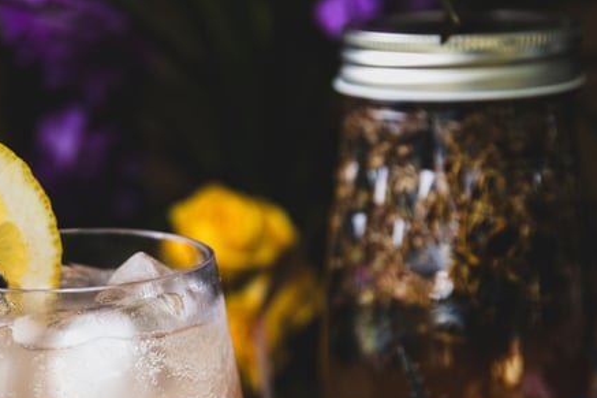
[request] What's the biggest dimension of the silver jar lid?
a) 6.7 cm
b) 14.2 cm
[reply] a)
